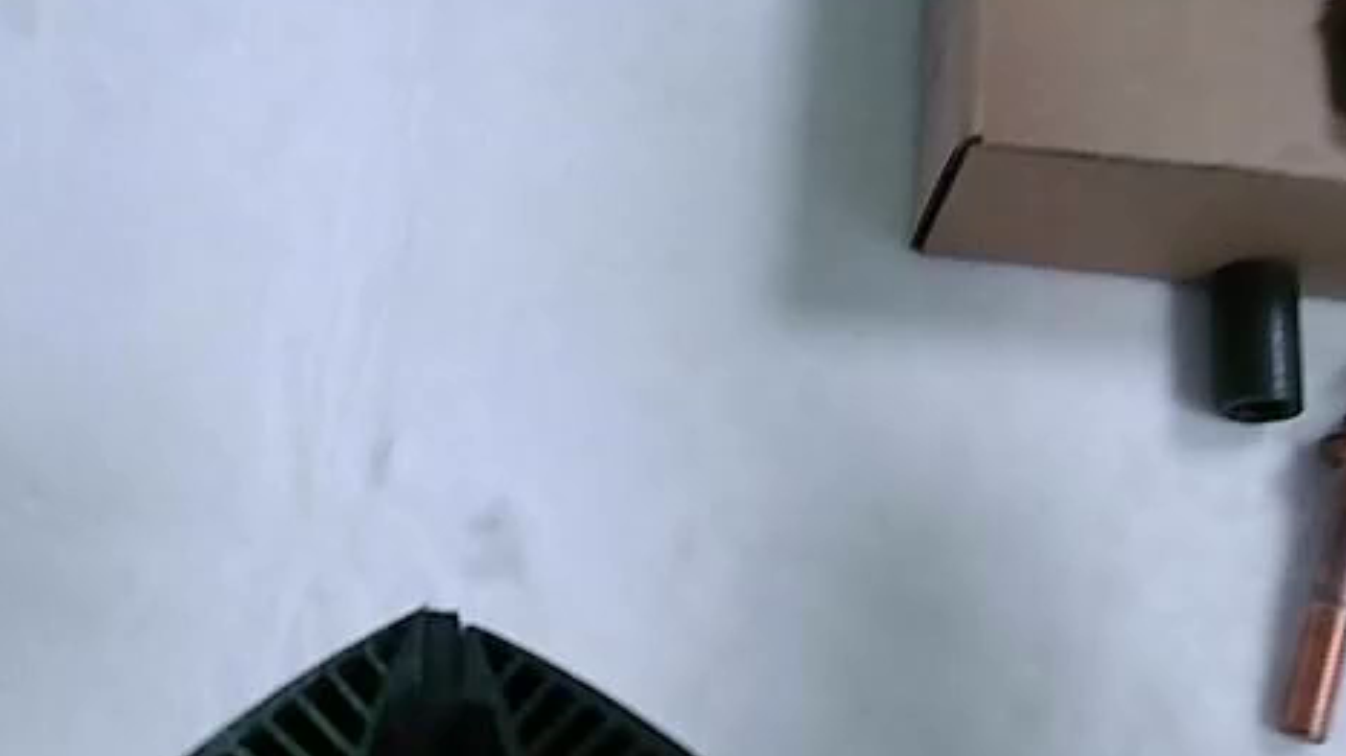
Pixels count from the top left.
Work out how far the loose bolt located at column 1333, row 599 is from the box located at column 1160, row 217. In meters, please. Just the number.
0.089

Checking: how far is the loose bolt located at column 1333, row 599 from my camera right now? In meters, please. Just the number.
0.277

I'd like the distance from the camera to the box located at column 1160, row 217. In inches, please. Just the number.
11.1

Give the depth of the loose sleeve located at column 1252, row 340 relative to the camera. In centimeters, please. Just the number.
28.8

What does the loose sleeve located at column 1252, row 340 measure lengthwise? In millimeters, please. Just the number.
37

